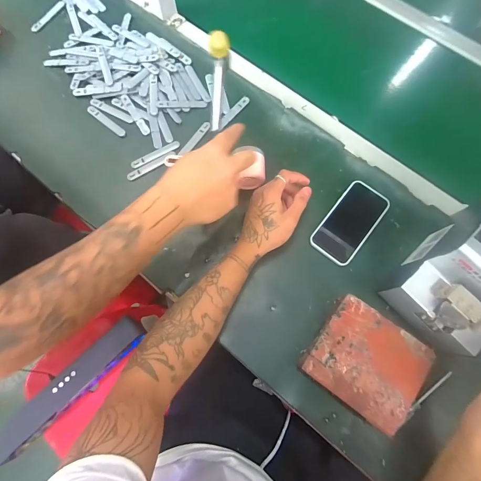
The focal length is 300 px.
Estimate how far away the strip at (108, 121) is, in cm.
56.6
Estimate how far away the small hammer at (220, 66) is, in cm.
39.1
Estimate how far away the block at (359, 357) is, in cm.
43.4
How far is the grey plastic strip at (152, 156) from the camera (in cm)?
54.7
